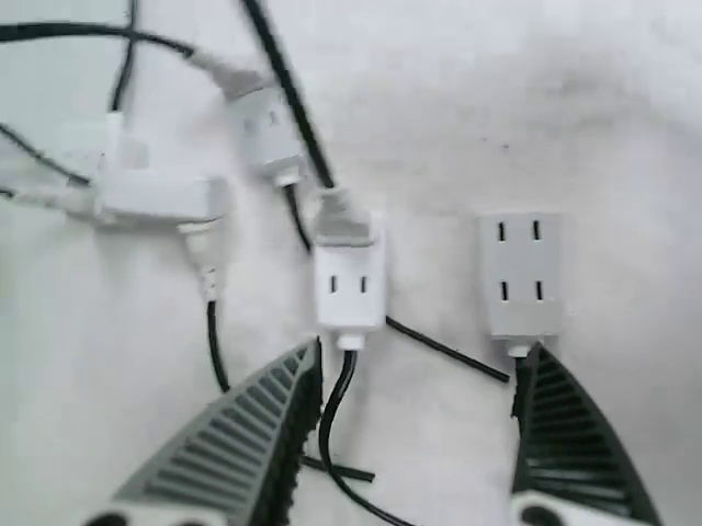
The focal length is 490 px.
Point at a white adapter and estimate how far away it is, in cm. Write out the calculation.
Position in the image: (520, 243)
Opposite edges: (519, 214), (521, 356)
Span in the image = sqrt((521 - 519)**2 + (356 - 214)**2) = 142 px
Physical span ~ 5.8 cm
Distance from the camera = focal length * physical span / span in the image = 490 * 5.8 / 142 = 20.0 cm
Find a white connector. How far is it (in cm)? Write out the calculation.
Position in the image: (349, 249)
Opposite edges: (315, 269), (386, 269)
Span in the image = 386 - 315 = 71 px
Physical span ~ 2.8 cm
Distance from the camera = focal length * physical span / span in the image = 490 * 2.8 / 71 = 19.3 cm
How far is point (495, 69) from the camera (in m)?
0.203
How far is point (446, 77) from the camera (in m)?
0.209
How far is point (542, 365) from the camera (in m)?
0.111
